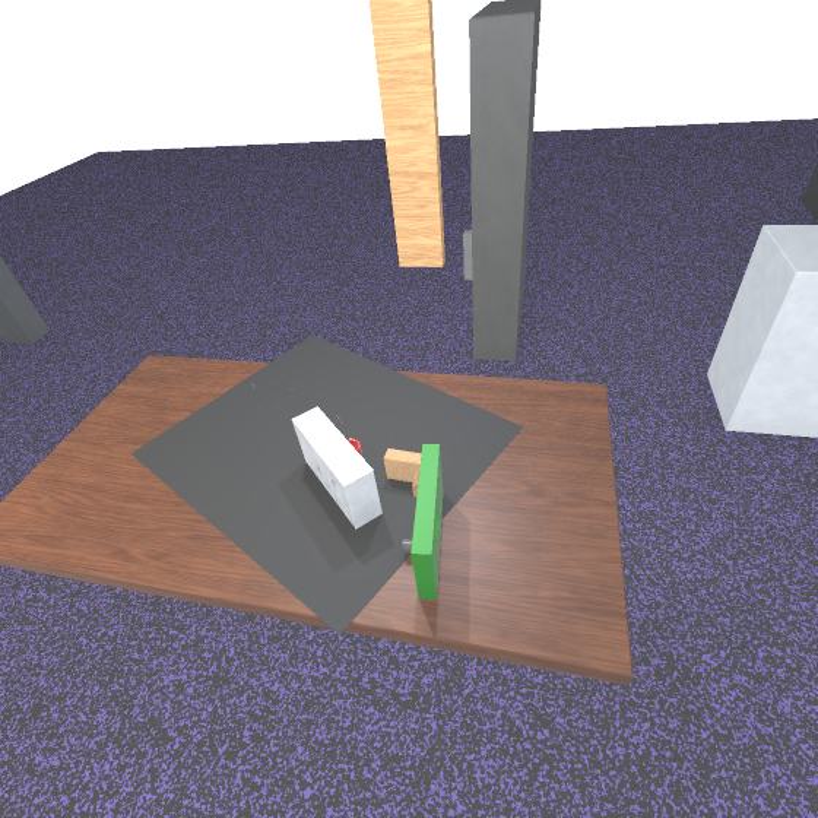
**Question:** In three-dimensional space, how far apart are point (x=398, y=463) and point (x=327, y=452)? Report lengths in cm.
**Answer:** 11 centimetres

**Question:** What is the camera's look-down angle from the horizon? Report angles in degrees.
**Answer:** 41 degrees

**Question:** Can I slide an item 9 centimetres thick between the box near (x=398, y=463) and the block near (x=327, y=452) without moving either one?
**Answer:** no

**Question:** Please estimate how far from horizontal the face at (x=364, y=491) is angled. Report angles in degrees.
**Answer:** 90 degrees

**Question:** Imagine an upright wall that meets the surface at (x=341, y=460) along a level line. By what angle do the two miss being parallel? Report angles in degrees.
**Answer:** 90 degrees

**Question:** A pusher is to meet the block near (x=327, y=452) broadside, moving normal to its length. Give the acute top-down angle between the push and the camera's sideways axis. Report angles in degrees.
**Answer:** 29 degrees

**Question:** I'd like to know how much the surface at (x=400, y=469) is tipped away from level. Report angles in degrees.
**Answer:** 90 degrees

